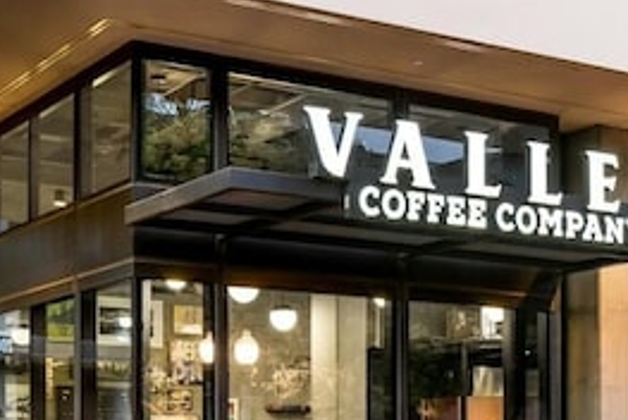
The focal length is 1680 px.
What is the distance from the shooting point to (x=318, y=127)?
13.7 m

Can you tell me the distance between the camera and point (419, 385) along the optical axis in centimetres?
1638

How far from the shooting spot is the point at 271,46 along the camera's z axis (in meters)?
14.6

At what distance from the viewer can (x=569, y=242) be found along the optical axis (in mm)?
14593

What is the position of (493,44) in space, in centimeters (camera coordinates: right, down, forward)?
(153, -142, 1433)

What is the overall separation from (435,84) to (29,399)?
5.18 m

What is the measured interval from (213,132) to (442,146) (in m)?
2.56

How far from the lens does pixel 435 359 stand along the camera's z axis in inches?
651

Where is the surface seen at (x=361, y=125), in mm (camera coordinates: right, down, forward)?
(449, -796, 15849)

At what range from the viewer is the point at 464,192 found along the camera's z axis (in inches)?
550

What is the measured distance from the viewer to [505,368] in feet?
55.9

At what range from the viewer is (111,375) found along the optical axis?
599 inches

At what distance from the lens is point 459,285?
1665 centimetres

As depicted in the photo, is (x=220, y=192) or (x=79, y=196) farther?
(x=79, y=196)

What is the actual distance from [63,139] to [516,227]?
485cm

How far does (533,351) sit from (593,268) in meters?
1.08

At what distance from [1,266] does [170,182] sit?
3861 mm

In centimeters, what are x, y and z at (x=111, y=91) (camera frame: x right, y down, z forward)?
(-181, -106, 1534)

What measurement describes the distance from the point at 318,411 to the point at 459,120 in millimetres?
3206

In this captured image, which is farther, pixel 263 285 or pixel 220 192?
pixel 263 285

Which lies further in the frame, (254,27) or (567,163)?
(567,163)
